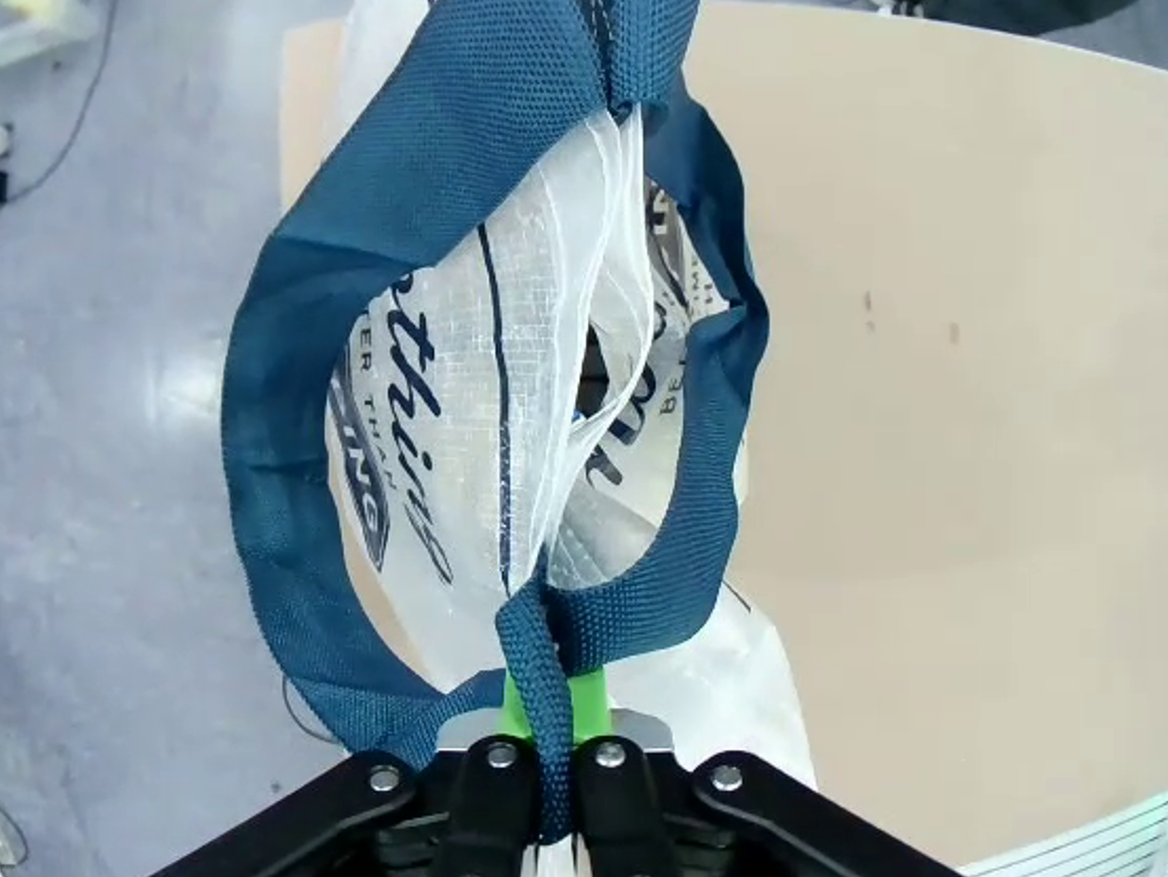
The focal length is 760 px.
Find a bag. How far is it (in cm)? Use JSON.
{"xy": [435, 281], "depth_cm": 13.7}
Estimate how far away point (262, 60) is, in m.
1.16
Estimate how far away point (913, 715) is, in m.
0.45
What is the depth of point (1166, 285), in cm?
40.1
